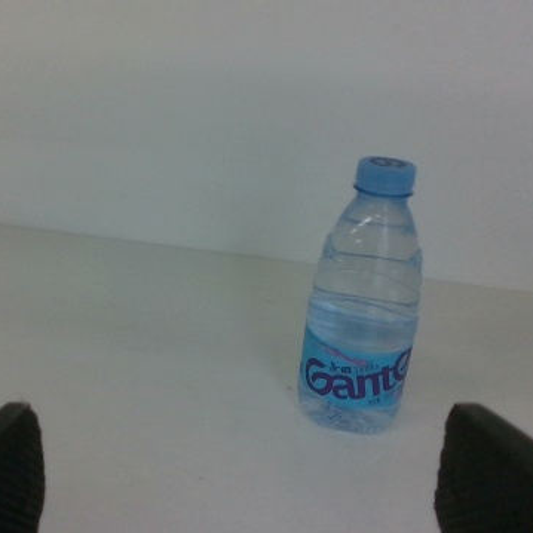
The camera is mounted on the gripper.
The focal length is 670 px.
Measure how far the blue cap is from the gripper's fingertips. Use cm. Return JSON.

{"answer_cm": 25.9}

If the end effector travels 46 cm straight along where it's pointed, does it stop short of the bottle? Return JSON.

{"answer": false}

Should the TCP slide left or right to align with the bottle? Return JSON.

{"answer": "right"}

